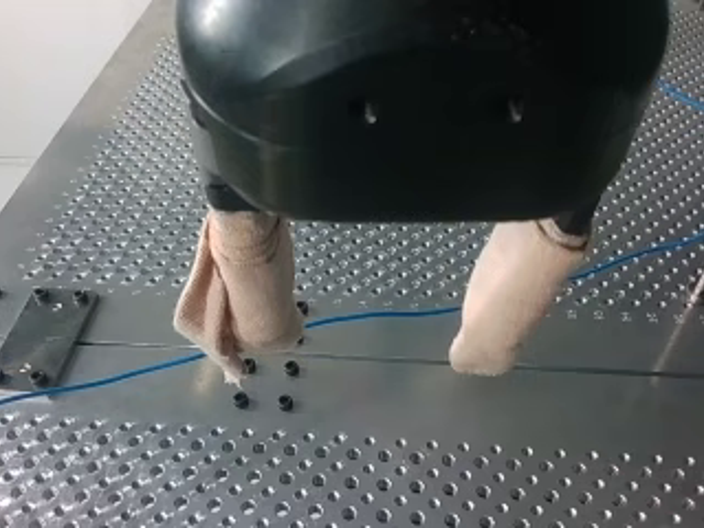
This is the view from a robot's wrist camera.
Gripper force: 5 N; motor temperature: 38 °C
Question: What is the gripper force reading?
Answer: The gripper force reading is 5 N.

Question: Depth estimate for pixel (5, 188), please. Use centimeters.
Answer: 174.5

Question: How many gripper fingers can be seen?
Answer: Two fingers

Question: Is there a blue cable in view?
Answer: Yes, a blue cable runs behind the gripper's fingers.

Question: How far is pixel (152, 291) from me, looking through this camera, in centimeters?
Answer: 52.9

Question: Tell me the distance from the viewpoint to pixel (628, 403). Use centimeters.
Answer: 45.0

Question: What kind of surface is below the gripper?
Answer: A metal surface with many holes

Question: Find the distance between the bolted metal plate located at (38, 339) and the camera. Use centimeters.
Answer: 48.4

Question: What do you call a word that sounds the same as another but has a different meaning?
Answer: It is called a homophone.

